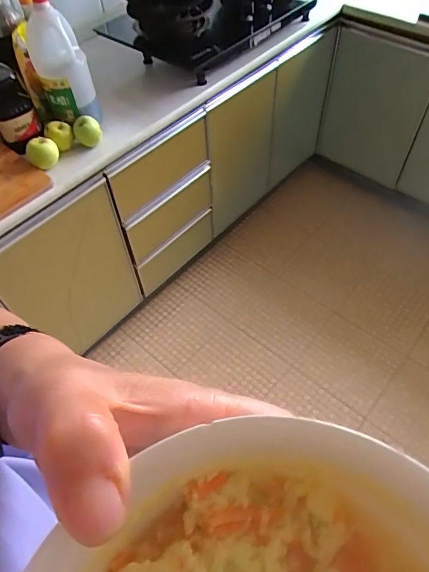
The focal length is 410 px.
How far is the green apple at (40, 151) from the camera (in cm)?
96.0
